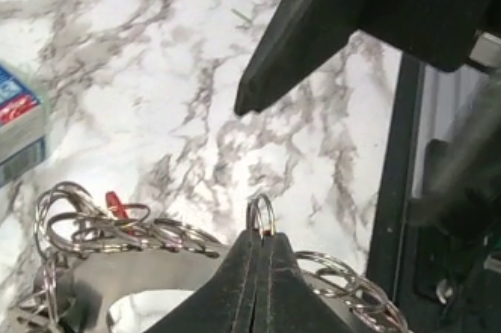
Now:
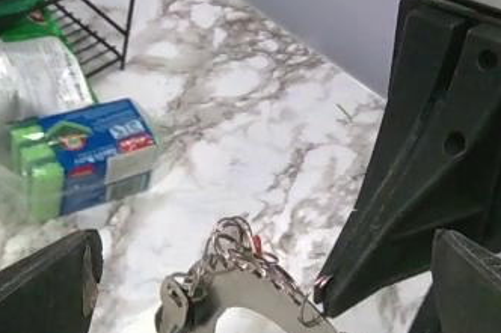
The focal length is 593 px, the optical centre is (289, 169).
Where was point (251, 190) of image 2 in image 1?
[166, 128]
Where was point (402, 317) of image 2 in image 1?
[362, 219]
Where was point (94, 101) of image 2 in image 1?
out of view
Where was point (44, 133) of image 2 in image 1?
out of view
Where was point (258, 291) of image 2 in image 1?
moved
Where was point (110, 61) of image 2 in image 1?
out of view
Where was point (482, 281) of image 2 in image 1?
on the gripper
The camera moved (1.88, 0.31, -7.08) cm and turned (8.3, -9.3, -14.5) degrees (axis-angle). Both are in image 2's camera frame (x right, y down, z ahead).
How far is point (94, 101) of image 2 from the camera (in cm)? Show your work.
In image 1: out of view, so can't triangulate
Depth by eye ≈ 56.7 cm
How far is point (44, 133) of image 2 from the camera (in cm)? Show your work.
In image 1: out of view, so can't triangulate
Depth by eye ≈ 51.8 cm
